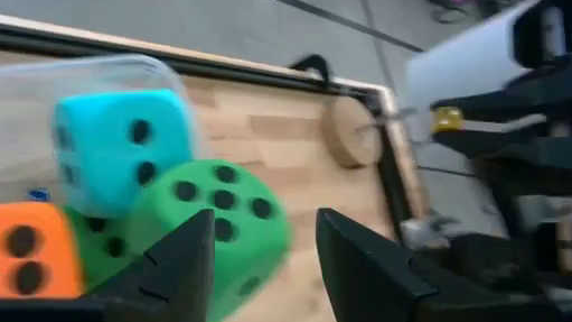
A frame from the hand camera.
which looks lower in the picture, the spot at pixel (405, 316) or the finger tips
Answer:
the spot at pixel (405, 316)
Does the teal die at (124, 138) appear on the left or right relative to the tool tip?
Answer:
left
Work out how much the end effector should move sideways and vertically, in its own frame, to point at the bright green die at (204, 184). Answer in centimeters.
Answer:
3.0 cm to the left / 3.5 cm down
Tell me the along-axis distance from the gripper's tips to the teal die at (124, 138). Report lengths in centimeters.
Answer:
12.4 cm
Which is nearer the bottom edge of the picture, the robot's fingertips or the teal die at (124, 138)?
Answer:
the robot's fingertips
